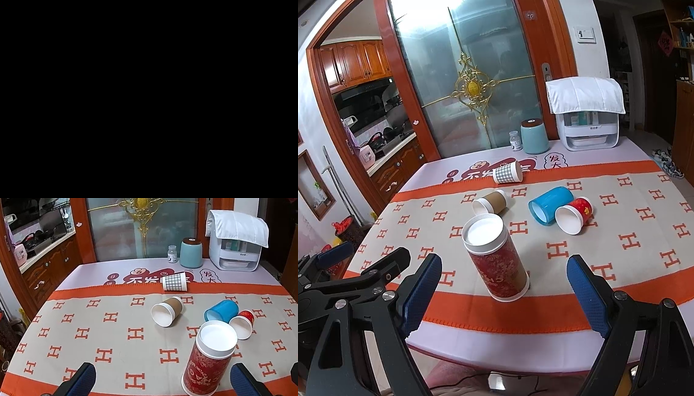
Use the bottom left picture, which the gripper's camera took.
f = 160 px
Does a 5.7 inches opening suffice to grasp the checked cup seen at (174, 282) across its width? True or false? True
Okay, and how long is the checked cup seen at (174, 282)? 3.6 inches
